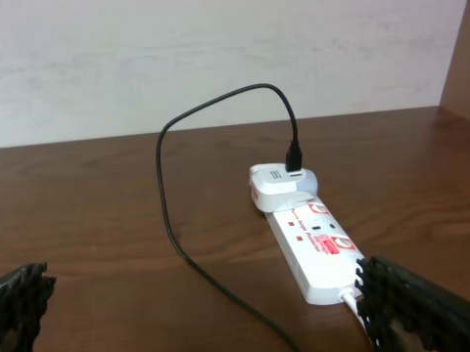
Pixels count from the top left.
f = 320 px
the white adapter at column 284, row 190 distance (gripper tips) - 10.2 inches
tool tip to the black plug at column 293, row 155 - 10.9 inches
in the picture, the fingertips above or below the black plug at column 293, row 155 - below
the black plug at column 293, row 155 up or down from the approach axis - down
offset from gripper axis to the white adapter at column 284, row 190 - 3.6 inches right, then 3.3 inches down
